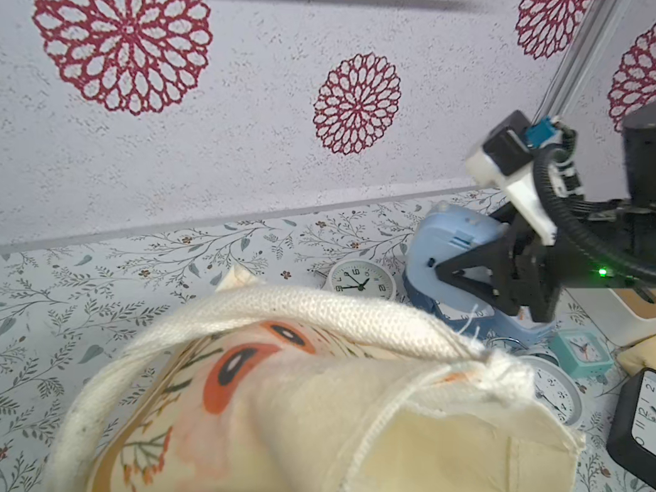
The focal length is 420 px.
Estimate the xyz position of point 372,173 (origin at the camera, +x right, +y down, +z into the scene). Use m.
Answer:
(0.084, -0.129, 0.841)

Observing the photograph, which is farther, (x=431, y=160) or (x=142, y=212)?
(x=431, y=160)

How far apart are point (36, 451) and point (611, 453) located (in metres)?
0.656

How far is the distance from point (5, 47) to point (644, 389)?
0.883m

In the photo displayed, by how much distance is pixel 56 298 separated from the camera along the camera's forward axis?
0.552m

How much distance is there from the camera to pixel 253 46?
61.3cm

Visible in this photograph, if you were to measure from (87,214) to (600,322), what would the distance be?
824mm

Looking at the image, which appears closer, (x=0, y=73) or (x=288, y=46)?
(x=0, y=73)

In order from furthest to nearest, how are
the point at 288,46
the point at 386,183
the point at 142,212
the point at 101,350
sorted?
1. the point at 386,183
2. the point at 142,212
3. the point at 288,46
4. the point at 101,350

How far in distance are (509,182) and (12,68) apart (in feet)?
1.847

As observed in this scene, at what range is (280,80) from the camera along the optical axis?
0.656m

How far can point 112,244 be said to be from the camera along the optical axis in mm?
635

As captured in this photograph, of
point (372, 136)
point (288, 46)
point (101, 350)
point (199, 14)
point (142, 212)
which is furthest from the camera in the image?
point (372, 136)

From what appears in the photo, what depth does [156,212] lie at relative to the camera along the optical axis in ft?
2.301

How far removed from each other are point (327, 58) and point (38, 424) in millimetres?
584

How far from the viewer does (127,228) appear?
669mm

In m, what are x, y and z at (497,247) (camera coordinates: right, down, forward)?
(0.143, 0.002, 0.360)

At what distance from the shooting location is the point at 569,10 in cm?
79.2

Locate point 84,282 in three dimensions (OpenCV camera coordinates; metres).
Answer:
(-0.335, 0.049, 0.577)

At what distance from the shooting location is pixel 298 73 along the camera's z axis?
66.2 cm

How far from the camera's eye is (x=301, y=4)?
605 millimetres

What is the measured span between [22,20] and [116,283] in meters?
0.304

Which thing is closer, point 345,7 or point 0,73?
point 0,73
